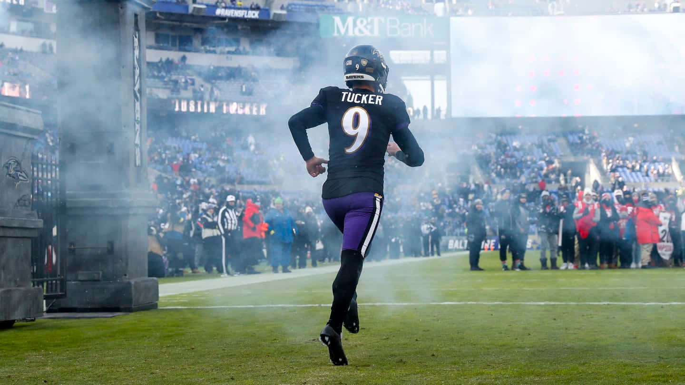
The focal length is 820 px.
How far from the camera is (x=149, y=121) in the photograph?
41969mm

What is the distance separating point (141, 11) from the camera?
9.03 m

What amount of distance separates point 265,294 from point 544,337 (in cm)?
561

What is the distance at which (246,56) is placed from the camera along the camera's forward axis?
45500mm

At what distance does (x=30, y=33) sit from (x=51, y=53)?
2.33m

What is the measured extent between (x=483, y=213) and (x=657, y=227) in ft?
12.2

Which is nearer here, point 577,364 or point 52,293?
point 577,364

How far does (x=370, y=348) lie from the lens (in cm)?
521

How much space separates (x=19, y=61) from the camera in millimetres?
34438

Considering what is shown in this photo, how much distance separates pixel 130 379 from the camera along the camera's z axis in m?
4.15

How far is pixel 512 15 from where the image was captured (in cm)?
2467

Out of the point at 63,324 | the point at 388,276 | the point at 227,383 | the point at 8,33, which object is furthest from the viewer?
the point at 8,33

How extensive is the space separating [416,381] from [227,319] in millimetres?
3653

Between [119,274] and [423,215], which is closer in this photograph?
[119,274]

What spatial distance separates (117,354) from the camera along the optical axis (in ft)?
16.9

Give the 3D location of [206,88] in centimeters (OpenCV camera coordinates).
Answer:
(-707, -544, 4269)

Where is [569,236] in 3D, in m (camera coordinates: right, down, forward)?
(4.75, 0.92, 17.19)

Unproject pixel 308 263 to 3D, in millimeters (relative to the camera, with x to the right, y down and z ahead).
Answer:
(-995, 2081, 23984)

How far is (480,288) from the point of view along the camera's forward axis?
1117 cm

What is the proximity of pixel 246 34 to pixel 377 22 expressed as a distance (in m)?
19.7

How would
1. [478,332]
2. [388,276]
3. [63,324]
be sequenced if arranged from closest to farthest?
[478,332] < [63,324] < [388,276]

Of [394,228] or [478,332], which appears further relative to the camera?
[394,228]

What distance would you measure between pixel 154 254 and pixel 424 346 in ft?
38.1
